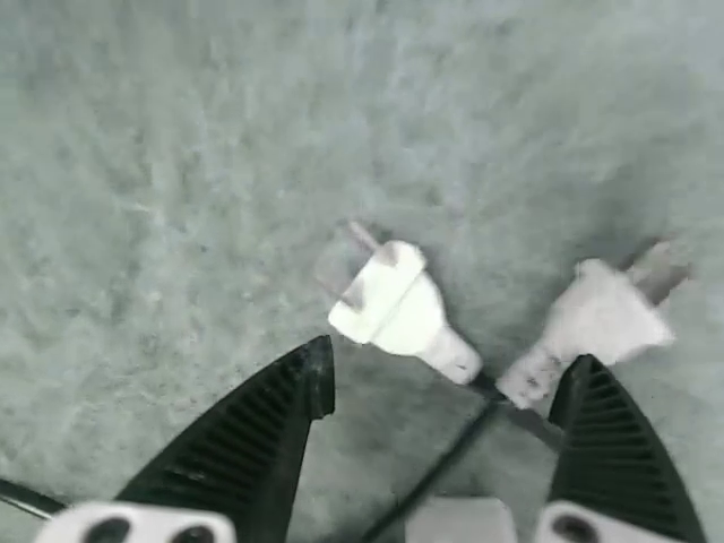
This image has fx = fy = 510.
Operator: Can you tell how far point (198, 395) is from the camera (cm)? Format: JSON
Robot: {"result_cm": 13.5}
Operator: Need the camera-distance difference: point (643, 315) minus point (117, 22). In cm, please. Format: JSON
Robot: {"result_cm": 2.4}
Operator: which is deeper point (217, 229) or point (617, 458)
Format: JSON
Robot: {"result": "point (217, 229)"}
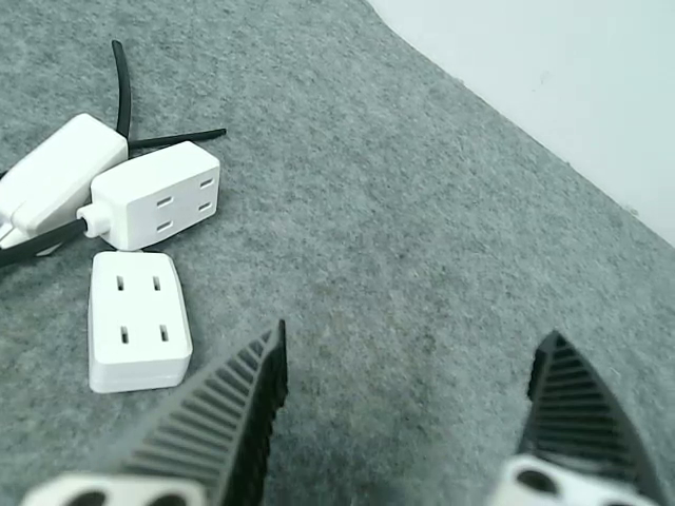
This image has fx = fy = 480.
Operator: Can you tell how far point (39, 388) is from the camera (cm)? Format: JSON
Robot: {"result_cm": 15.2}
Operator: Need the camera-distance difference: point (532, 227) minus point (220, 209). In cm, please. Format: JSON
Robot: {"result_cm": 12.3}
Operator: which is deeper point (286, 475) or point (15, 420)
Format: JSON
Robot: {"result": "point (286, 475)"}
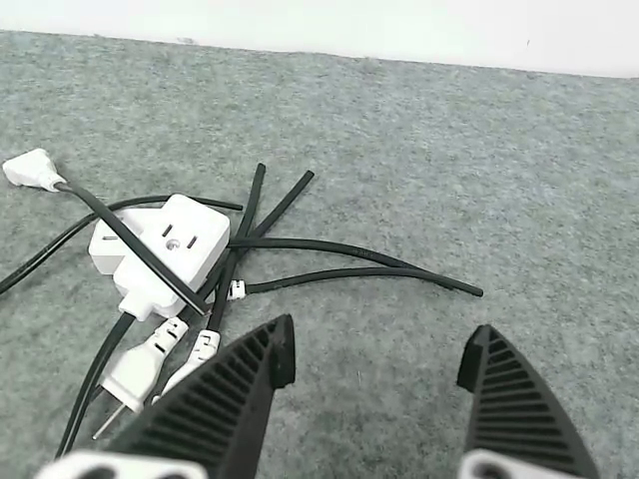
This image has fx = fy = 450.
Operator: Can you tell how far point (503, 418) is from the camera (cm)? Format: JSON
Robot: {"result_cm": 8.7}
Operator: Need the camera-distance difference: point (578, 52) minus point (386, 265). In cm, please. Format: JSON
Robot: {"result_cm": 20.8}
Operator: which is deeper point (599, 120) or point (540, 173)
Format: JSON
Robot: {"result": "point (599, 120)"}
